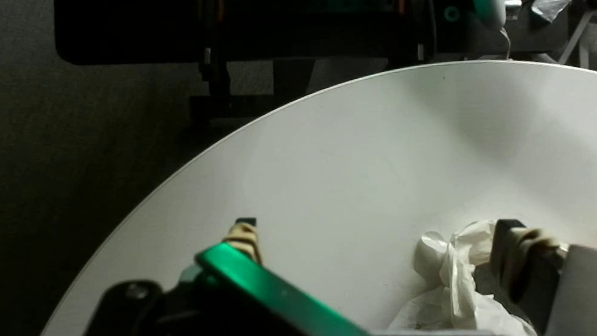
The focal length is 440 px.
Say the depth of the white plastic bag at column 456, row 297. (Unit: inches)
Maybe 15.2 inches.
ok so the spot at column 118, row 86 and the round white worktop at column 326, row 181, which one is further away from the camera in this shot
The spot at column 118, row 86 is deeper.
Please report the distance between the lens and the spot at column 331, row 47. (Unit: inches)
The camera is 20.2 inches from the spot at column 331, row 47.
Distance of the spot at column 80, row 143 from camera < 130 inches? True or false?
True.
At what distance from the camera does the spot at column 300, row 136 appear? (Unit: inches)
I'd estimate 15.9 inches.
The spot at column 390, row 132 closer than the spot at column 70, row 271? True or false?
True.
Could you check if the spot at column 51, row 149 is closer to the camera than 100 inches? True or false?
True.
